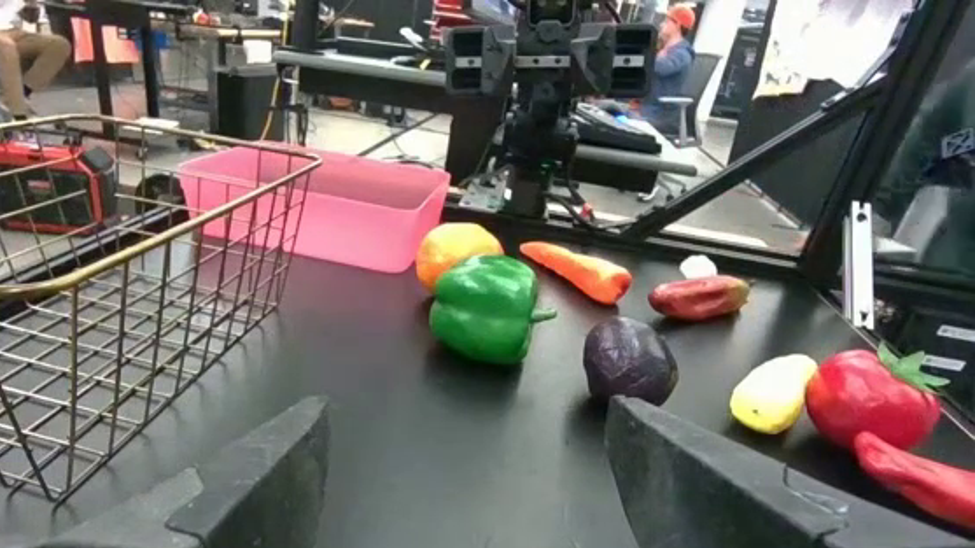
Measuring distance in pixels from the image's bottom edge, which of the red pepper seen at (933, 484) or the green pepper seen at (487, 291) is closer? Answer: the red pepper
Stitching this image onto the right end of a panorama, would the red pepper seen at (933, 484) sit nearer the stitch line than the far edge? Answer: no
If the camera turned toward the red pepper seen at (933, 484) and badly overshot, from which edge of the view would the red pepper seen at (933, 484) leave, left or right? Answer: left
Which side of the photo, top or bottom, should a crop start from so that the red pepper seen at (933, 484) disappears before the green pepper seen at (487, 291)? Answer: bottom
